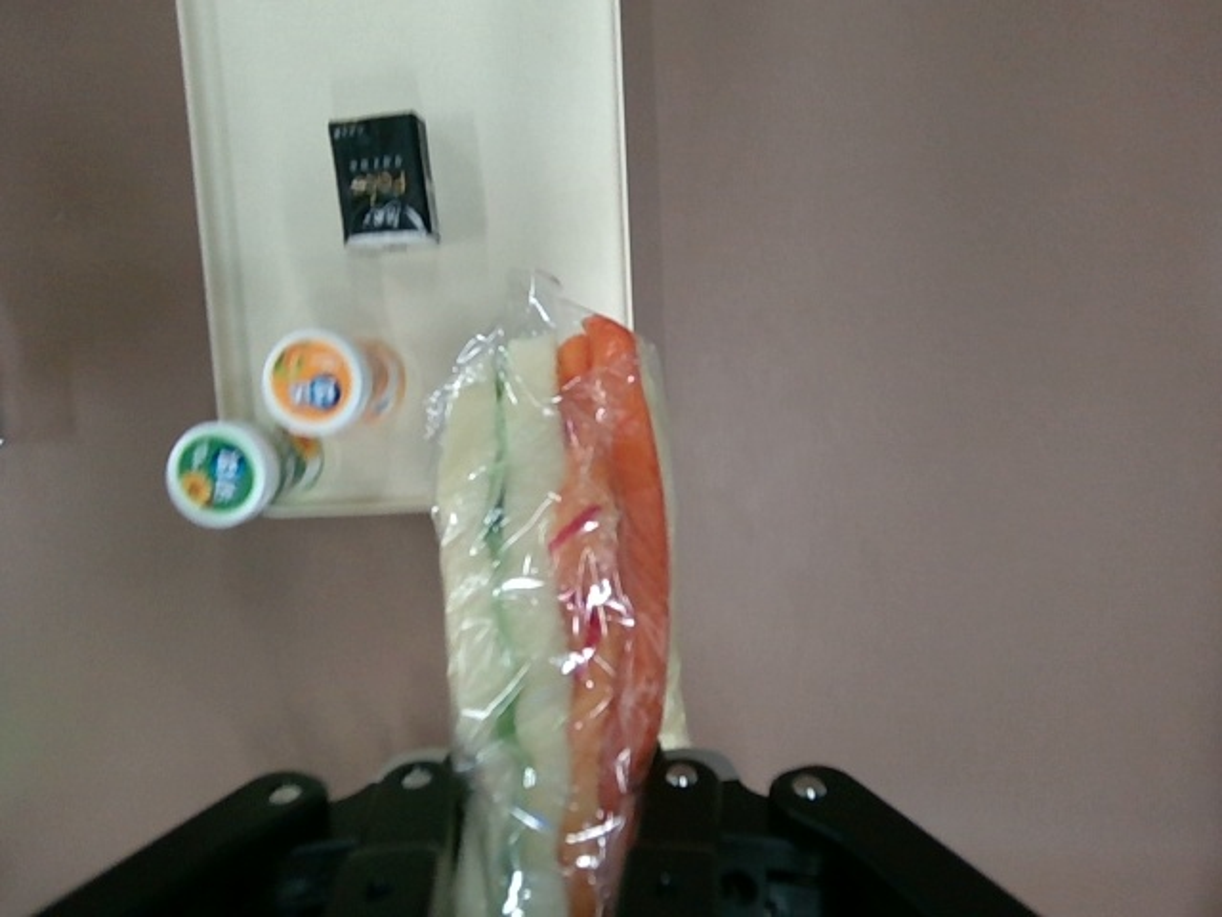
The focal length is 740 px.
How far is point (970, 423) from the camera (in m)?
0.47
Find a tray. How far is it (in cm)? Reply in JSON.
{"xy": [516, 86], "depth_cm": 44.9}
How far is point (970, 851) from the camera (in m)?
0.50
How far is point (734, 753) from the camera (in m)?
0.50
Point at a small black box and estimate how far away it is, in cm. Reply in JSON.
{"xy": [384, 176], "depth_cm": 42.8}
